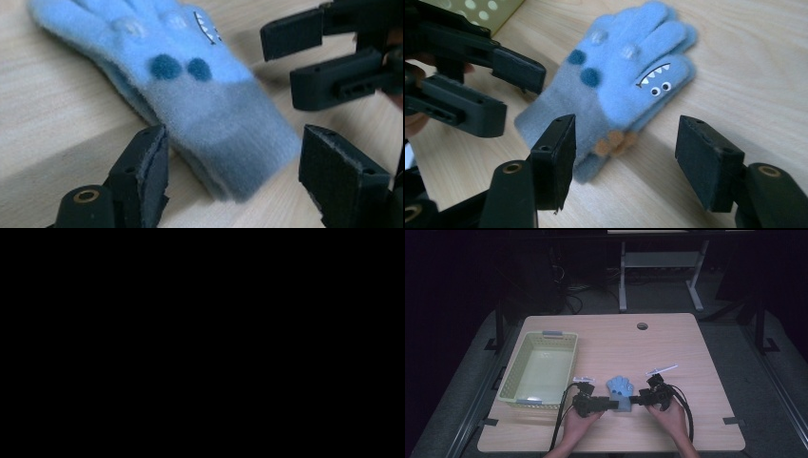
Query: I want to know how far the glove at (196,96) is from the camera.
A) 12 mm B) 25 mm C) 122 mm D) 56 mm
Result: C
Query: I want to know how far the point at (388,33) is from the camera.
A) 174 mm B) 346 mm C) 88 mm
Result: A
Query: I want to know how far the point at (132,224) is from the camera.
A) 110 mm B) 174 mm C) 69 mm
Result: C
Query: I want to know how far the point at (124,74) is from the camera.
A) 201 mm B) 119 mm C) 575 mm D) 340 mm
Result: B
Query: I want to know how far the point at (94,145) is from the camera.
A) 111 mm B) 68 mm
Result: A
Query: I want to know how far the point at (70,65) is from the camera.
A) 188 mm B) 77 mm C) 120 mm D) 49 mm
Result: C
